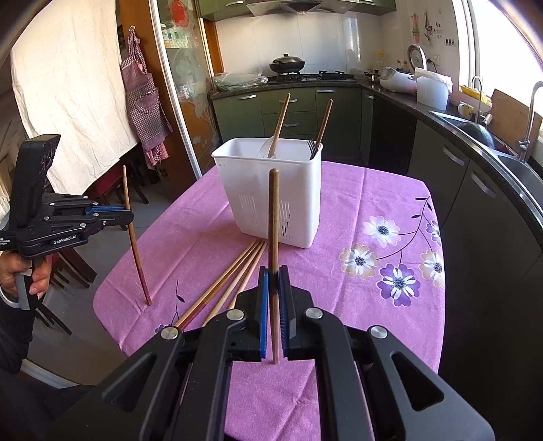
The apron at (143, 98) appears at a camera distance of 960 mm.
When the spot at (259, 49) and the white utensil holder at (251, 189) are compared by distance to the camera, the closer is the white utensil holder at (251, 189).
The camera is separated from the spot at (146, 236) by 410 mm.
